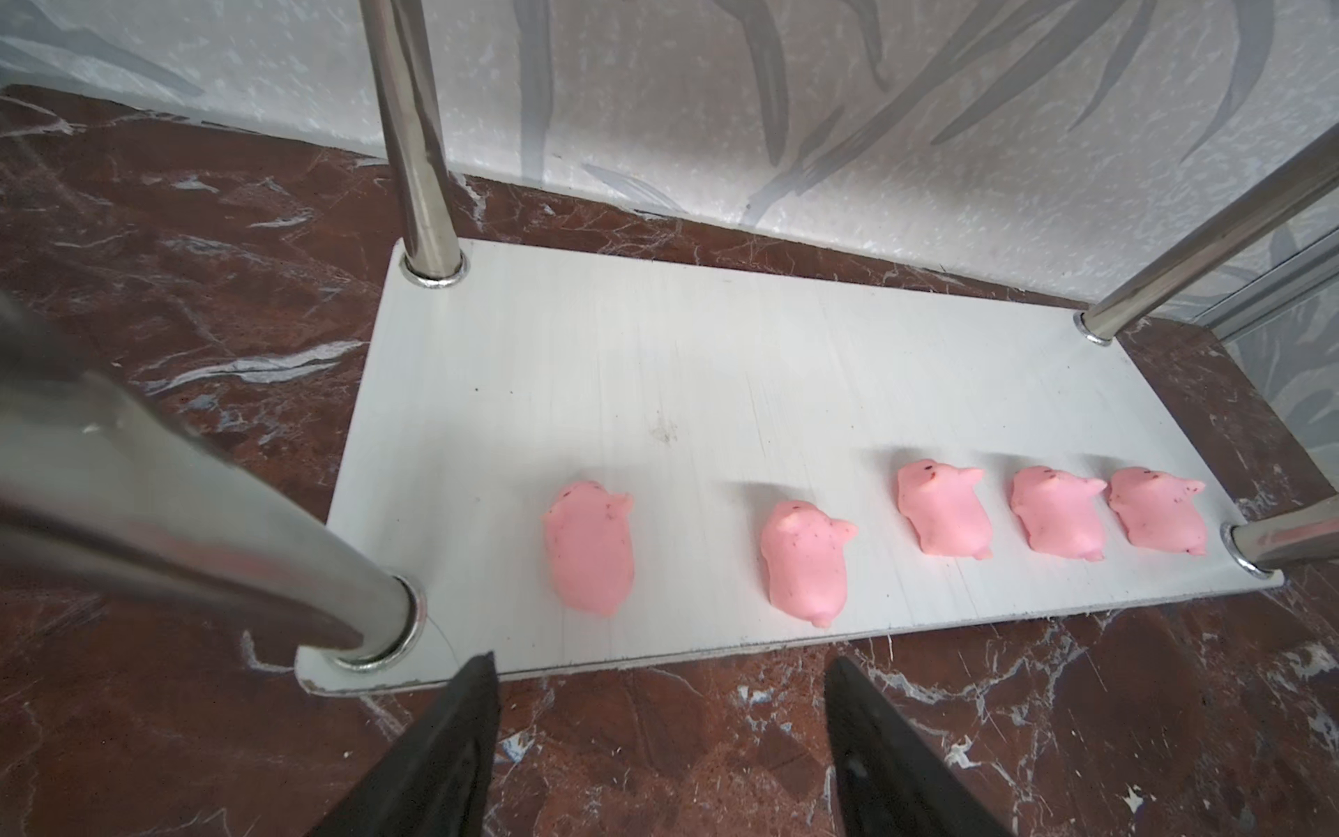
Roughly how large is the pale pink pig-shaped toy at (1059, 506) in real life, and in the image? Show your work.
Real size ≈ 3.9 cm
Edges: (1051, 554), (1065, 471)
Size in the image = sqrt((1065 - 1051)^2 + (554 - 471)^2) = 84 px
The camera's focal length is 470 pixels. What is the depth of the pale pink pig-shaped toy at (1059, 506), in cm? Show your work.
Depth = focal length * real size / size in the image = 470 * 3.9 / 84 = 21.8 cm
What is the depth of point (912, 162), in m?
0.421
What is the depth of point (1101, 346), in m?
0.353
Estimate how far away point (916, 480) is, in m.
0.222
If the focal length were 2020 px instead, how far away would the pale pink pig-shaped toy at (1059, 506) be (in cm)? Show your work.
Depth = focal length * real size / size in the image = 2020 * 3.9 / 84 = 93.8 cm
